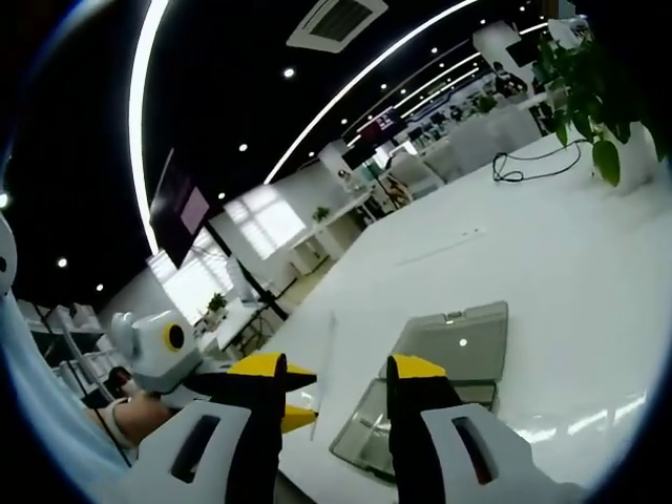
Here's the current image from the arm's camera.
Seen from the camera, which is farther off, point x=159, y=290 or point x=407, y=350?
point x=159, y=290

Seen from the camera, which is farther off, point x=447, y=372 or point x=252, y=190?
point x=252, y=190

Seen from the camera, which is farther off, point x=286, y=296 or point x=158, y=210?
point x=286, y=296

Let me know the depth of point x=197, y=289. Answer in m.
3.97

